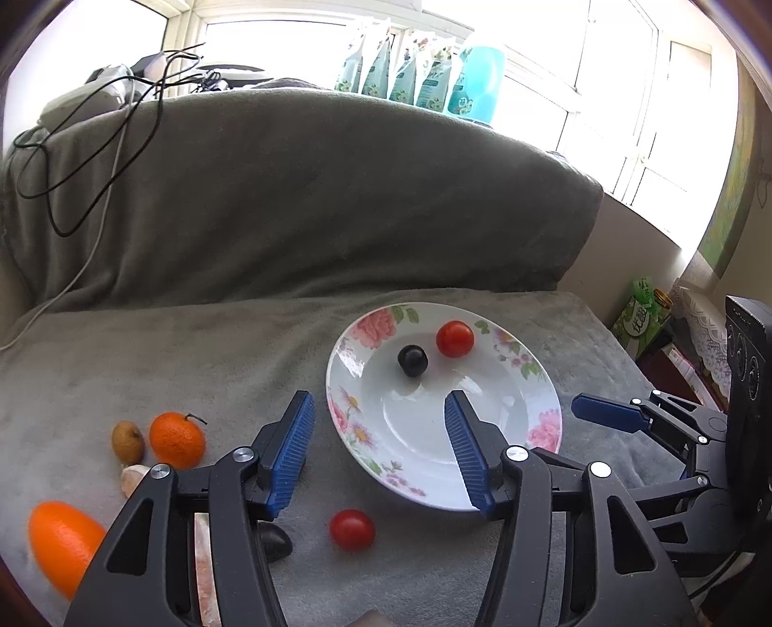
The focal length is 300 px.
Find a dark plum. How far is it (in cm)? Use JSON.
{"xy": [413, 361], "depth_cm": 21.9}
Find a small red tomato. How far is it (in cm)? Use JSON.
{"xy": [352, 529], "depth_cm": 12.4}
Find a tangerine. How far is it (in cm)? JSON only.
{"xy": [176, 440], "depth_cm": 12.8}
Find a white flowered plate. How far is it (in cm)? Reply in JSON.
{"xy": [541, 425], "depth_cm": 19.0}
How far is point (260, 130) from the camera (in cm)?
19.6
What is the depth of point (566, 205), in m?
0.330
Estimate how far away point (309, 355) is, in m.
0.230
